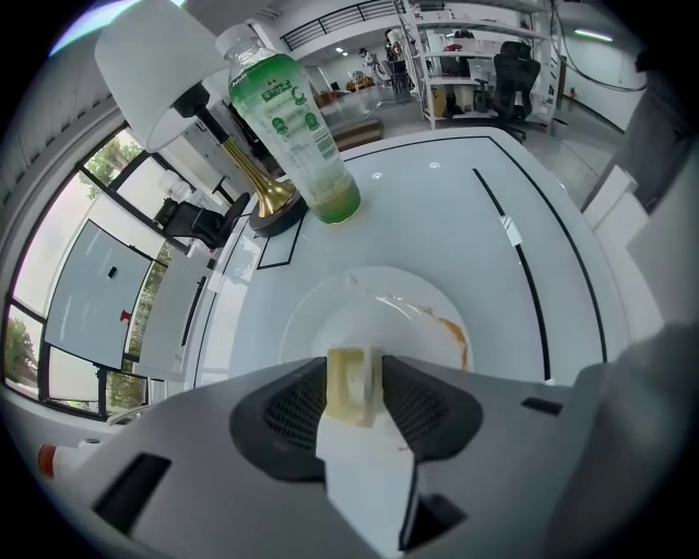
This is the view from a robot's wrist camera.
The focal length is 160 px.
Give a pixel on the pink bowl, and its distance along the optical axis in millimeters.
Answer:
not visible
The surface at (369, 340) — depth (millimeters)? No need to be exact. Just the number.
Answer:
127
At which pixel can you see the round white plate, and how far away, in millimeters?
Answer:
(316, 311), 147 millimeters
